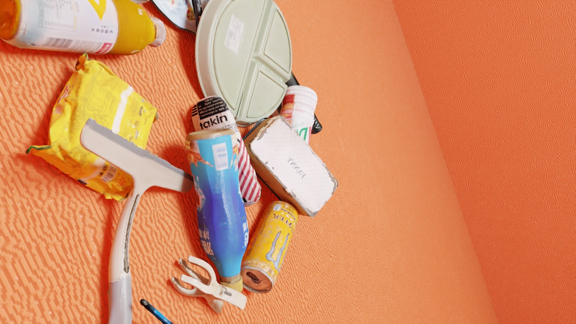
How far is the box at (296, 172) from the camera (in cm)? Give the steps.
Edge pixels: (253, 127), (324, 204)
Real span: about 17.3 cm
Span in the image = sqrt((324 - 253)^2 + (204 - 127)^2) = 105 px
Focal length: about 410 px
Distance = focal length * real span / span in the image = 410 * 17.3 / 105 = 67.6 cm
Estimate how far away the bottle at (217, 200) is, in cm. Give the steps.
Edge pixels: (209, 130), (229, 287)
Real span: about 20.8 cm
Span in the image = sqrt((229 - 209)^2 + (287 - 130)^2) = 158 px
Distance = focal length * real span / span in the image = 410 * 20.8 / 158 = 54.0 cm
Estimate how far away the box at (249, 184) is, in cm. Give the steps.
Edge pixels: (201, 99), (259, 199)
Real span: about 16.9 cm
Span in the image = sqrt((259 - 201)^2 + (199 - 99)^2) = 116 px
Distance = focal length * real span / span in the image = 410 * 16.9 / 116 = 59.7 cm
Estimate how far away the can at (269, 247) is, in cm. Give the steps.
Edge pixels: (284, 201), (252, 292)
Real span: about 14.8 cm
Span in the image = sqrt((284 - 252)^2 + (292 - 201)^2) = 96 px
Distance = focal length * real span / span in the image = 410 * 14.8 / 96 = 63.2 cm
